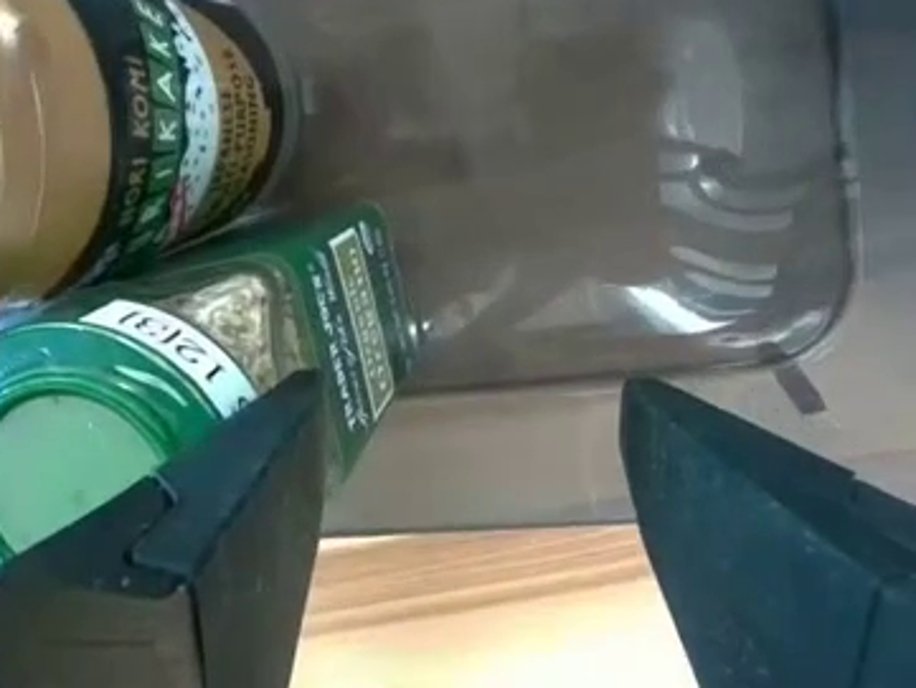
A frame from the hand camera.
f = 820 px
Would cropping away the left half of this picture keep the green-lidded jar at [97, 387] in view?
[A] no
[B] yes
[A]
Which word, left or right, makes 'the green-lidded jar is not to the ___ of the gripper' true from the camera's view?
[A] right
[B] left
[A]
